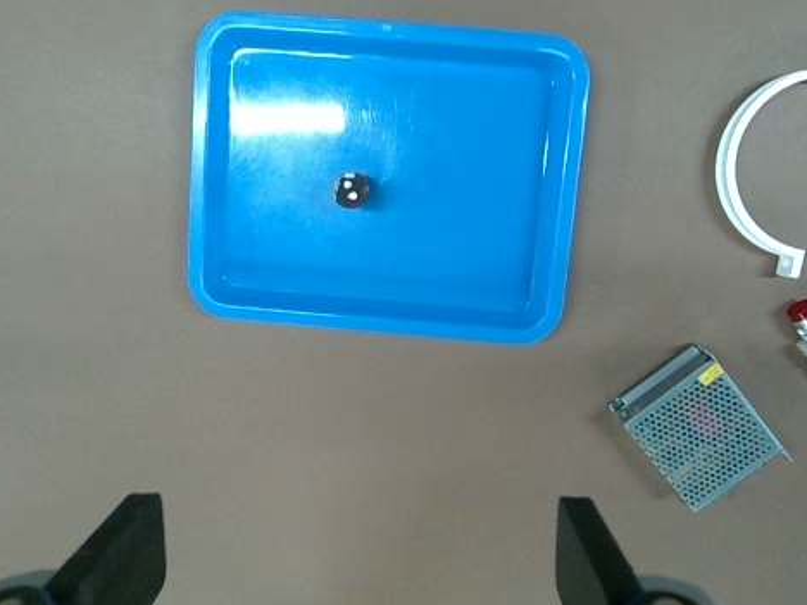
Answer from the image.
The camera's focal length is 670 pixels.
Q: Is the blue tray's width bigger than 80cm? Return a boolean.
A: False
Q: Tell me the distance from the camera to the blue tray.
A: 59.3cm
